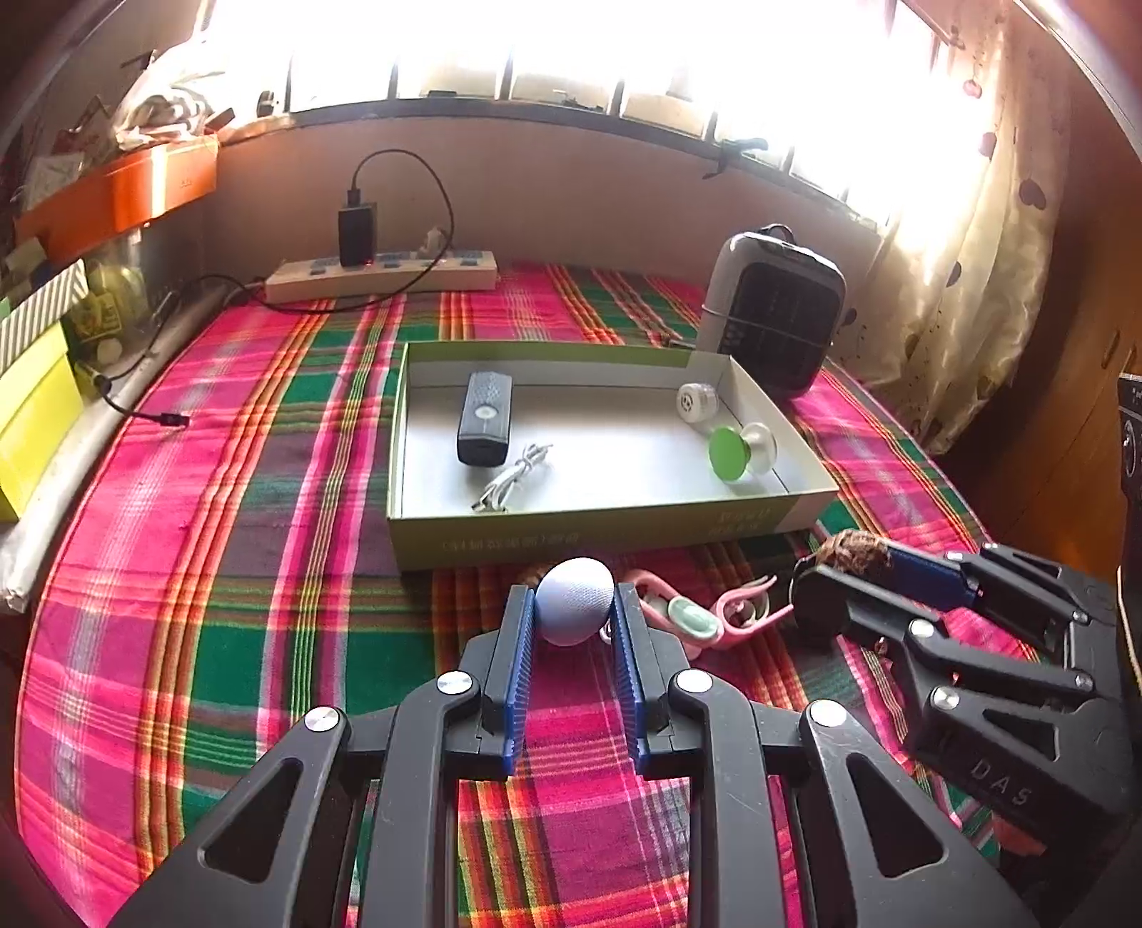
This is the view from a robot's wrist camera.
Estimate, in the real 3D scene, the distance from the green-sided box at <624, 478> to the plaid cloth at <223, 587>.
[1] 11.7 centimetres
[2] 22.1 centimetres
2
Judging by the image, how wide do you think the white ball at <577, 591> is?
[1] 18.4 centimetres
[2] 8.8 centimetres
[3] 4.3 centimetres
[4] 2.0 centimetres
4
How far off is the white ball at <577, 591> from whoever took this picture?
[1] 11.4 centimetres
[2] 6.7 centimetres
1
